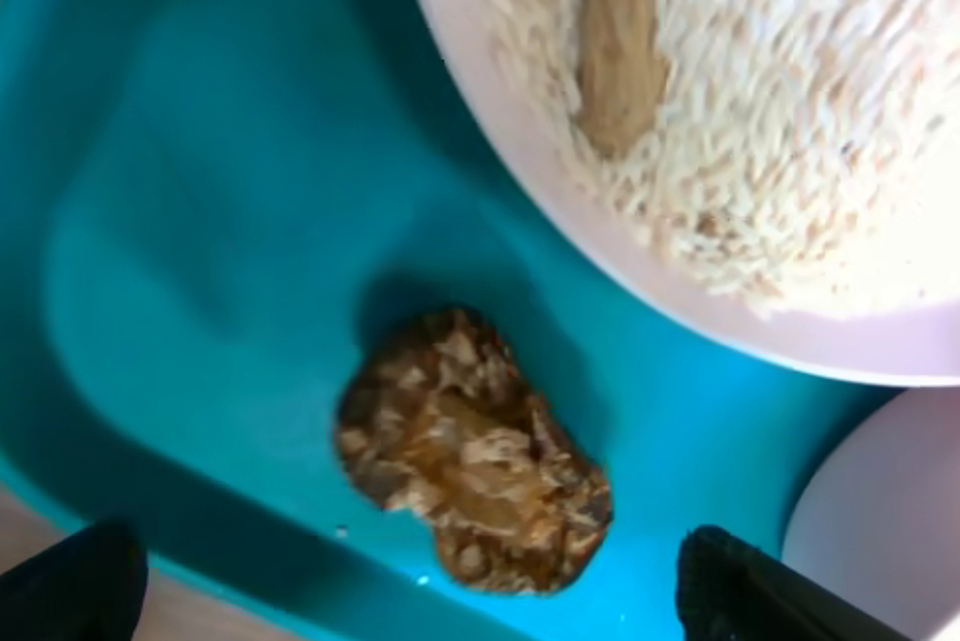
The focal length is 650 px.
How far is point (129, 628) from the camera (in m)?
0.09
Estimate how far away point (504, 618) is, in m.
0.16
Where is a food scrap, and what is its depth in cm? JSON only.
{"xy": [473, 451], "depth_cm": 11.3}
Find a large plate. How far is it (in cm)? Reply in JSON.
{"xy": [889, 310], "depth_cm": 11.8}
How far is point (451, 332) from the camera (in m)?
0.12
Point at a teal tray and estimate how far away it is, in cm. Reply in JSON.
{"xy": [157, 262], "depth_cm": 11.7}
